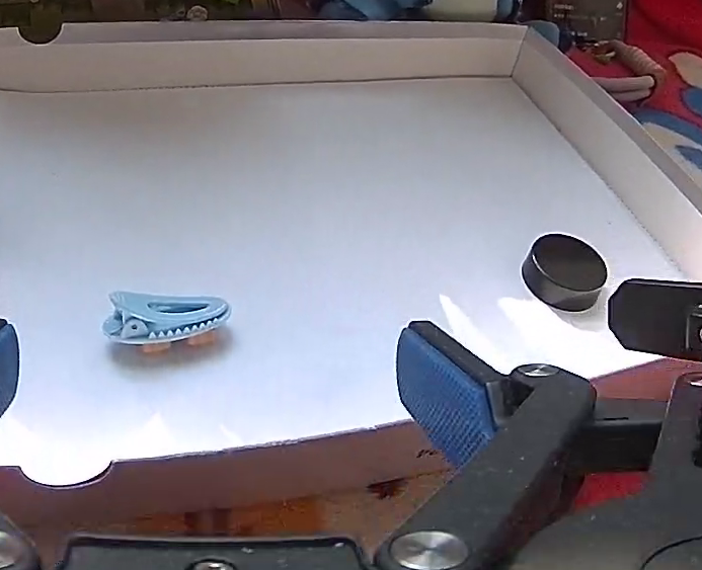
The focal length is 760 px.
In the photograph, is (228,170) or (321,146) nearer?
(228,170)

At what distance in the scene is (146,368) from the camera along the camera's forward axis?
222mm

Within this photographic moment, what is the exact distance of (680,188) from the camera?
0.312 meters

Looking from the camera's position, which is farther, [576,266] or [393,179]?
[393,179]

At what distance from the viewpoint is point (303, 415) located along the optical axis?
224 mm

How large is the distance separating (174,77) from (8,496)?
9.07 inches

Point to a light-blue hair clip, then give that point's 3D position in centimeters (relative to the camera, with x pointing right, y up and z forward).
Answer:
(163, 319), at (-5.5, -1.1, 22.1)

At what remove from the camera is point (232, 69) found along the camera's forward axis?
34.5cm

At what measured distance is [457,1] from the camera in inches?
15.04

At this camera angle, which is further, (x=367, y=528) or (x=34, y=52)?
(x=34, y=52)

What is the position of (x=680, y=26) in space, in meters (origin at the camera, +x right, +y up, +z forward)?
(0.257, 0.180, 0.512)

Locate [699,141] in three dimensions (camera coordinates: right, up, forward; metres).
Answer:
(0.210, 0.075, 0.411)

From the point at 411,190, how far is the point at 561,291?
8.0 centimetres

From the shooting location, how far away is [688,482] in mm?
76

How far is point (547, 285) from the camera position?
0.913 feet

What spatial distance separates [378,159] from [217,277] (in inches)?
4.18

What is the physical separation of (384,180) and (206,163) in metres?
0.075

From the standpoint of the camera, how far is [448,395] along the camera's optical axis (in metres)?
0.124
